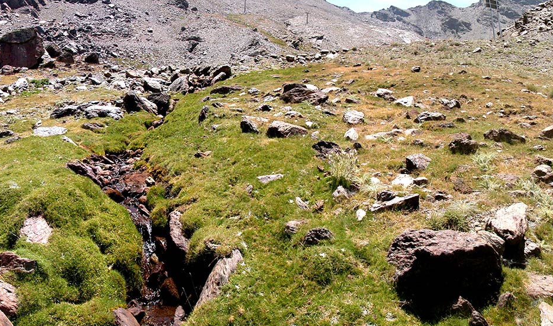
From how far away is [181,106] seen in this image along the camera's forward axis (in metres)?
37.7

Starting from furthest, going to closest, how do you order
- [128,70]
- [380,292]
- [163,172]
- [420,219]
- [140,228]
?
[128,70] → [163,172] → [140,228] → [420,219] → [380,292]

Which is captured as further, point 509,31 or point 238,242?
point 509,31

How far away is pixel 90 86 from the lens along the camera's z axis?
160 ft

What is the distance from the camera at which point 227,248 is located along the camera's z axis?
1463 centimetres

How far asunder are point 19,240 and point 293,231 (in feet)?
38.5

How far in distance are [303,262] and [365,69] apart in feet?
120

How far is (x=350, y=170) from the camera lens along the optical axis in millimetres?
18285

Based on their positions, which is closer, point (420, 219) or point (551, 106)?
point (420, 219)

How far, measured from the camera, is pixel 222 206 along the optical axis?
17.7 metres

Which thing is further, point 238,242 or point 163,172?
point 163,172

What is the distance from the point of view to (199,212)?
17.6 m

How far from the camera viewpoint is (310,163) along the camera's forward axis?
20.3 metres

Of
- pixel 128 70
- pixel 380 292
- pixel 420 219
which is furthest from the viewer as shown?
pixel 128 70

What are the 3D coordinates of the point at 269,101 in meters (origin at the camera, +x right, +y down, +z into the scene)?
(-0.69, -5.76, 33.59)

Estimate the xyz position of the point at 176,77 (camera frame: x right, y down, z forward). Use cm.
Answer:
(-1571, -1346, 5529)

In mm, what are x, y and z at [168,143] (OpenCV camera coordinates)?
(-8569, -1519, 27851)

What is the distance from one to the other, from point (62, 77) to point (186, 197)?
47.1 metres

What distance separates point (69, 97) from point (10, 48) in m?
25.9

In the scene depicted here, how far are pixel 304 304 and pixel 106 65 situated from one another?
6673 cm

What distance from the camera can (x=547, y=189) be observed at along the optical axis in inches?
611

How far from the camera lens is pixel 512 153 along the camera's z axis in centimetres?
1924

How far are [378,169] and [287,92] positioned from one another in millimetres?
16215
